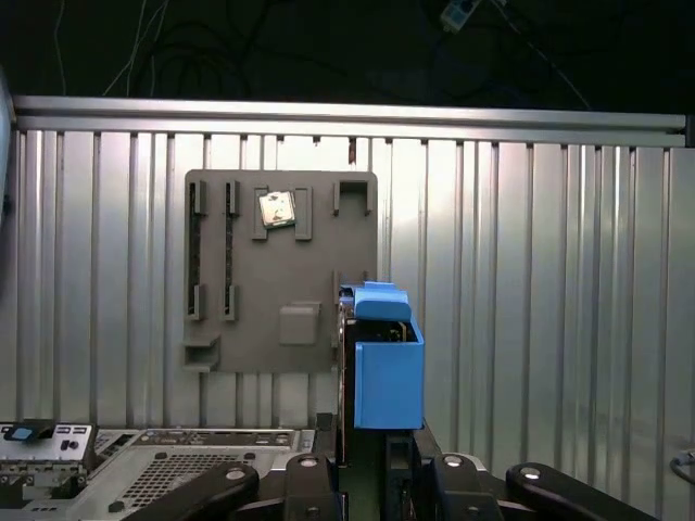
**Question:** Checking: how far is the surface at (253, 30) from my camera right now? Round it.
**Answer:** The surface at (253, 30) sits about 129 cm away.

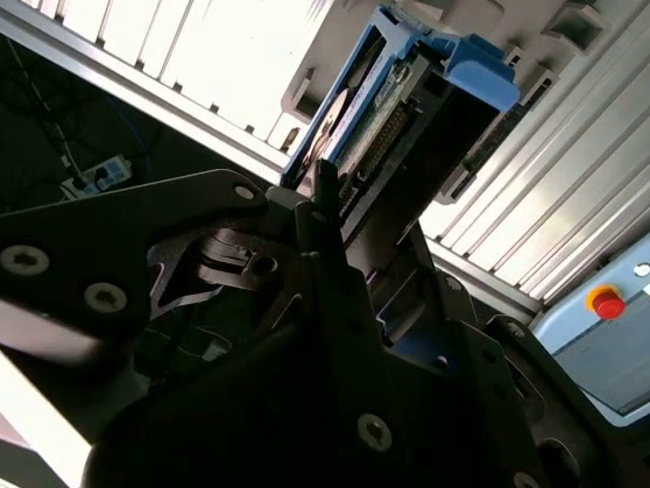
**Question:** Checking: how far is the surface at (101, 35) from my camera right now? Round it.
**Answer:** The surface at (101, 35) sits about 42 cm away.

